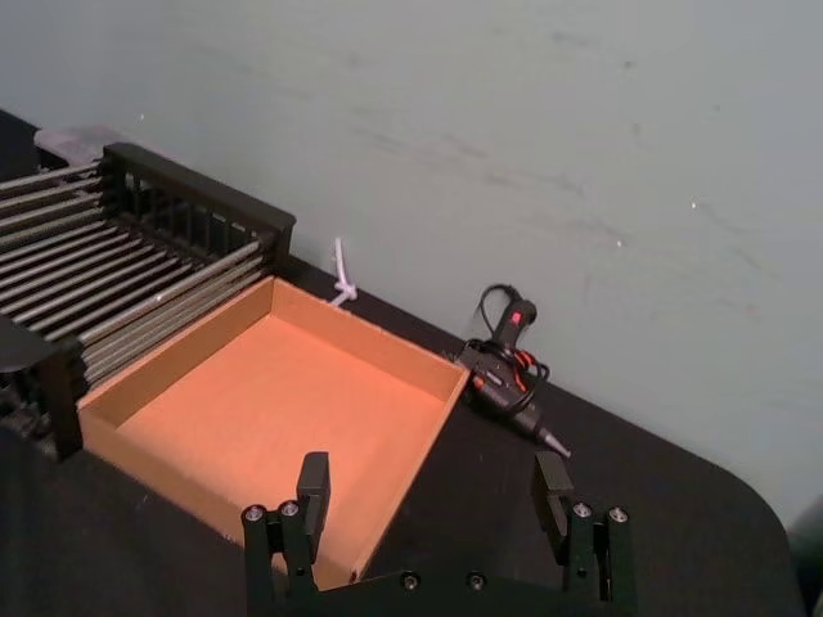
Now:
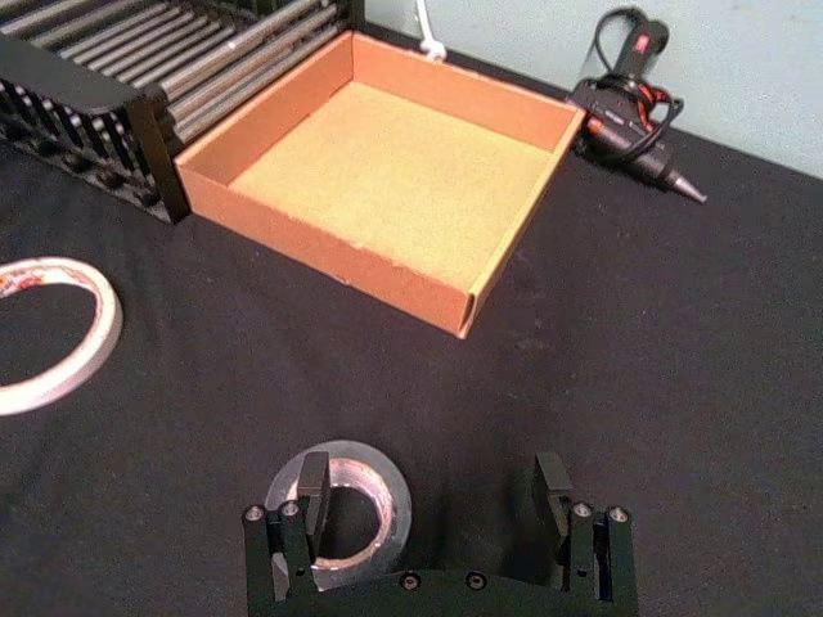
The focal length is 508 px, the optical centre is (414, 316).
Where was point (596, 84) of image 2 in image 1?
[479, 347]
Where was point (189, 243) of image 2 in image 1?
[71, 484]
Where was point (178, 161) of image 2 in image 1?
[80, 404]
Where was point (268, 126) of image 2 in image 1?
[179, 361]
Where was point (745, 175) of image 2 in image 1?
[602, 430]
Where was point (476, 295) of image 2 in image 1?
[359, 571]
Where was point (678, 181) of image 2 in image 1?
[547, 438]
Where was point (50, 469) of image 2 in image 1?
out of view
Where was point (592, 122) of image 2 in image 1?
[476, 379]
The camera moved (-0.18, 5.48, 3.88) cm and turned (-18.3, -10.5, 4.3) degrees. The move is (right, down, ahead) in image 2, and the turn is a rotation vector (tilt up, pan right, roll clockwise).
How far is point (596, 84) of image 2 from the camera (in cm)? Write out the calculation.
Match in image 1: (479, 347)
Lens distortion: small
With the camera's turn undone = (479, 347) rotated by (18.3, 10.5, -4.3) degrees = (578, 170)
Parallax in y = 170 − 84 = 86 px
Pixels from centre = 170 − 316 = -146 px
Depth = (focal length × move down − pixels from centre × move ahead) ÷ parallax = (508 × 5.48 − (-146) × 3.88) ÷ 86 = (2783.84 − (-566.48)) ÷ 86 = 3350.32 ÷ 86 = 39.0 cm
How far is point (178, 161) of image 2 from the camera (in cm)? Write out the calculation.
Match in image 1: (80, 404)
Lens distortion: small
With the camera's turn undone = (80, 404) rotated by (18.3, 10.5, -4.3) degrees = (204, 259)
Parallax in y = 259 − 161 = 98 px
Pixels from centre = 259 − 316 = -57 px
Depth = (focal length × move down − pixels from centre × move ahead) ÷ parallax = (508 × 5.48 − (-57) × 3.88) ÷ 98 = (2783.84 − (-221.16)) ÷ 98 = 3005 ÷ 98 = 30.7 cm
